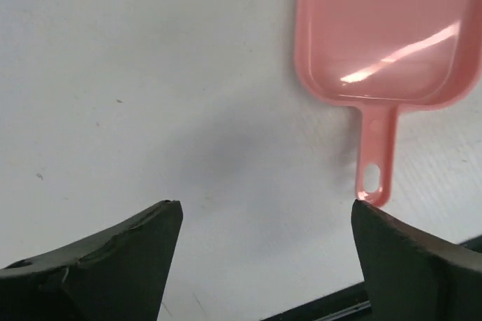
how far forward must the claw go to be level with the pink dustpan
(in cm)
The pink dustpan lies ahead of the gripper tips, along the gripper axis, by 15.7 cm.
How far is the pink dustpan laterally from where the fingertips are in cm?
Measured left/right from the fingertips, the pink dustpan sits 9.8 cm to the right.
